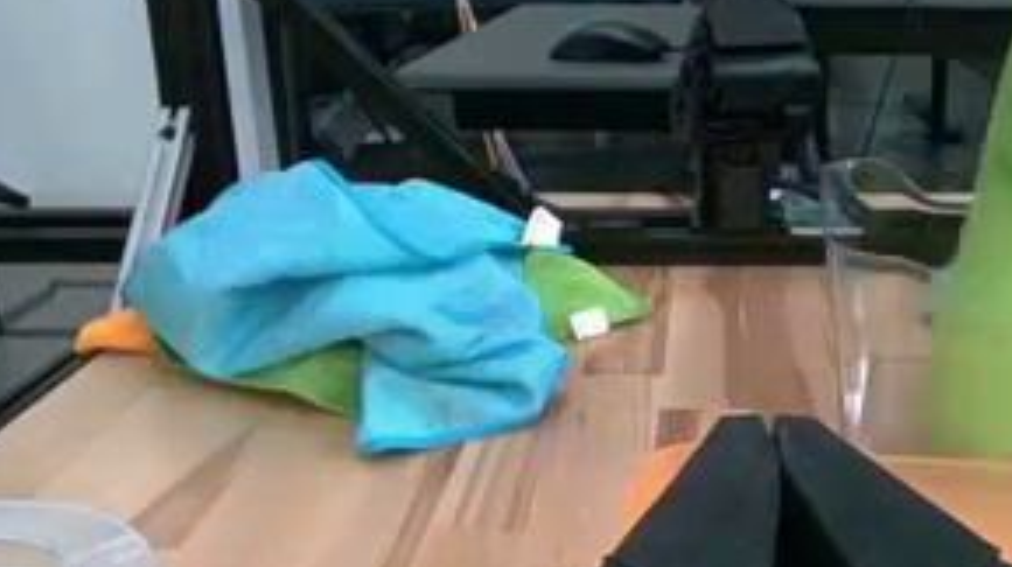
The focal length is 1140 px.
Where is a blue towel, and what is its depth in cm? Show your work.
Pixel: (320, 264)
Edges: (197, 218), (554, 389)
Size in the image = √((554 - 197)² + (389 - 218)²) = 396 px
Actual size ≈ 19.1 cm
Depth = focal length × actual size / size in the image = 1140 × 19.1 / 396 = 55.0 cm
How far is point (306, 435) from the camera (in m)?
0.537
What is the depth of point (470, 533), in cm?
45.6
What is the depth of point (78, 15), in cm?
296.2
